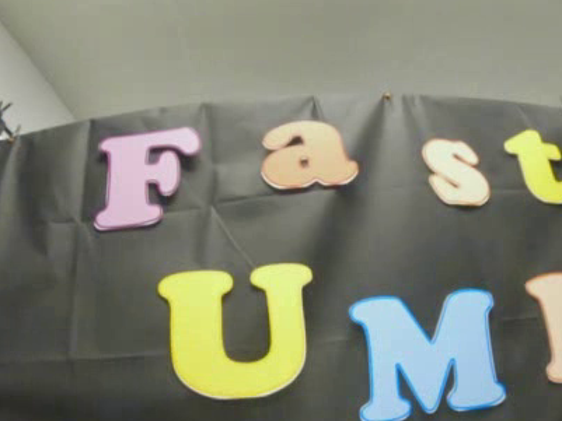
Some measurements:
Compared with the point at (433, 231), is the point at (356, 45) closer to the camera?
Nope
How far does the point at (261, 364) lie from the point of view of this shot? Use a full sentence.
From the lens, the point at (261, 364) is about 0.89 m away.
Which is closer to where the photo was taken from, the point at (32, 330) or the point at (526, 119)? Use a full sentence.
When the point at (32, 330) and the point at (526, 119) are compared by distance to the camera, the closer is the point at (32, 330).
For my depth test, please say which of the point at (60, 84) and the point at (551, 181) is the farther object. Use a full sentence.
Of the point at (60, 84) and the point at (551, 181), the one sitting further away is the point at (60, 84).
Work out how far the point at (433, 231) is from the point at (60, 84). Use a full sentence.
The Euclidean distance from the point at (433, 231) to the point at (60, 84) measures 2.59 m.
